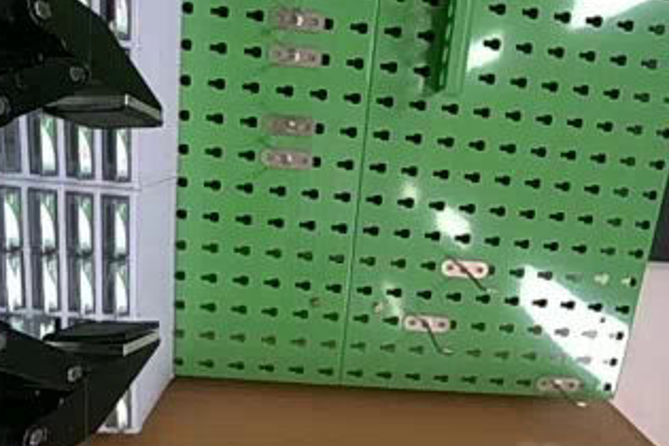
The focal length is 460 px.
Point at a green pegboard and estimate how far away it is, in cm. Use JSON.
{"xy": [493, 94], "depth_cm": 77.1}
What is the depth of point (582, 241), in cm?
83.7
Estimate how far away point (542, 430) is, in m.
0.824
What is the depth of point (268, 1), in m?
0.723
